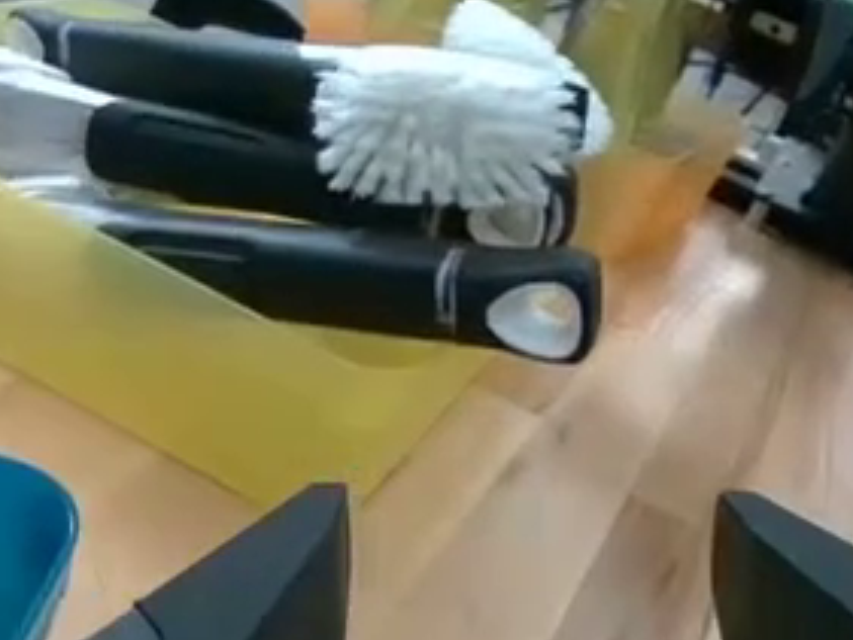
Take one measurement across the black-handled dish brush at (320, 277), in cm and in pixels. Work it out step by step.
Real size ≈ 2.8 cm
Edges: (316, 322), (326, 228)
Apparent size = √((326 − 316)² + (322 − 228)²) = 95 px
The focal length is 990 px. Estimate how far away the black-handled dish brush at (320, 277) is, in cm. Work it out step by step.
Depth = focal length × real size / apparent size = 990 × 2.8 / 95 = 29.2 cm
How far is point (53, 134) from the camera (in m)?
0.34
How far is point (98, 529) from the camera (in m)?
0.27
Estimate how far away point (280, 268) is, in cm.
29.2
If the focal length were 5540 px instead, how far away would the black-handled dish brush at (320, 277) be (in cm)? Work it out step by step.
Depth = focal length × real size / apparent size = 5540 × 2.8 / 95 = 163.3 cm
